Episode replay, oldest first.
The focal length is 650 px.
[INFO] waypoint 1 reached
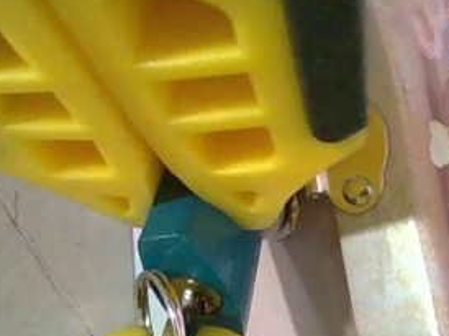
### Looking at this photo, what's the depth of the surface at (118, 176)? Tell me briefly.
It's roughly 3.1 inches from the lens.

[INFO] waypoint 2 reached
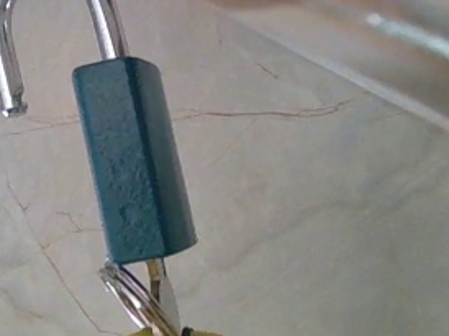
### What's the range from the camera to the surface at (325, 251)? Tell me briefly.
4.8 inches.

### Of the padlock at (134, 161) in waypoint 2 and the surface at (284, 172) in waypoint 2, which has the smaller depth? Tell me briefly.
The padlock at (134, 161) in waypoint 2.

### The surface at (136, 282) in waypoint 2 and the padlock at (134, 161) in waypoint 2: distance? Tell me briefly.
0.8 inches or so.

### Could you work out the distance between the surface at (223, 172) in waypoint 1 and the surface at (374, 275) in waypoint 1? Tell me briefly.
Approximately 1.6 inches.

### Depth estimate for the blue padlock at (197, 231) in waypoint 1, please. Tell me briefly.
It's about 3.4 inches away.

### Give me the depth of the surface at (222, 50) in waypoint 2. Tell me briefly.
Maybe 5.7 inches.

